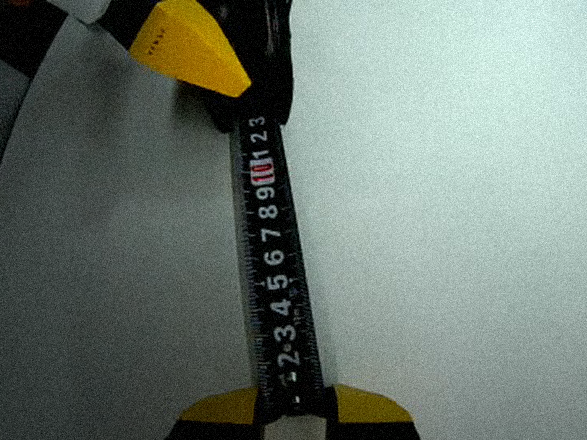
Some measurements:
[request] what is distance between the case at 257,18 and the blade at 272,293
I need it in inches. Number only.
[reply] 4.6
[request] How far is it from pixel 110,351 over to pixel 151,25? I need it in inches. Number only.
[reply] 5.5
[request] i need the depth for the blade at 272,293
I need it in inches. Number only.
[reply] 4.7
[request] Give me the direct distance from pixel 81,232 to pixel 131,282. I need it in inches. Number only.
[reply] 1.7
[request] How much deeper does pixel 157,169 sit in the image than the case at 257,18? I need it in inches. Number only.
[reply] 1.2
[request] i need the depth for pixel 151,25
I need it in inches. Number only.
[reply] 4.4
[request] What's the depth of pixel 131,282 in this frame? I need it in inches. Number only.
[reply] 5.6
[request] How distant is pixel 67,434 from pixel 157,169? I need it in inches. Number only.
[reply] 5.7
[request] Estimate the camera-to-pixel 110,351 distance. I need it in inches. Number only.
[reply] 5.2
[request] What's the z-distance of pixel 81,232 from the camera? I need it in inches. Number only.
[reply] 6.0
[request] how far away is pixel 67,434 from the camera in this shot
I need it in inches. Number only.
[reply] 4.6
